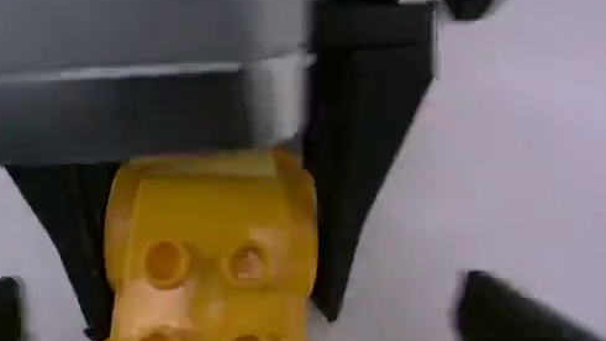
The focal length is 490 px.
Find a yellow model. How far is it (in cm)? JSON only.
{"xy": [211, 237], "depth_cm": 10.7}
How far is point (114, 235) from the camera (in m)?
0.111
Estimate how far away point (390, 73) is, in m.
0.100
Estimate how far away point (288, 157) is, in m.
0.117
